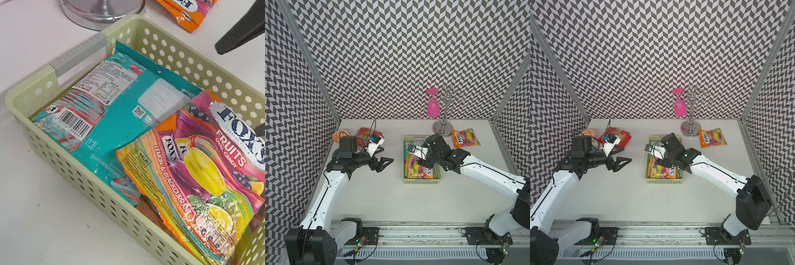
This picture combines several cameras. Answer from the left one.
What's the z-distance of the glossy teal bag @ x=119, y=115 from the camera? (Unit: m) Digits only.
0.348
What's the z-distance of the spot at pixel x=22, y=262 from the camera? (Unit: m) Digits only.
0.322
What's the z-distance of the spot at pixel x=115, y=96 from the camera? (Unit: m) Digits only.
0.357
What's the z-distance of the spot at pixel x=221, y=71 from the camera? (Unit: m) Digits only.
0.385
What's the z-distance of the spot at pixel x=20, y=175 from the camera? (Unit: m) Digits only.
0.370
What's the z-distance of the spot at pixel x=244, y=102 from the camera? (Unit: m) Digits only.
0.385
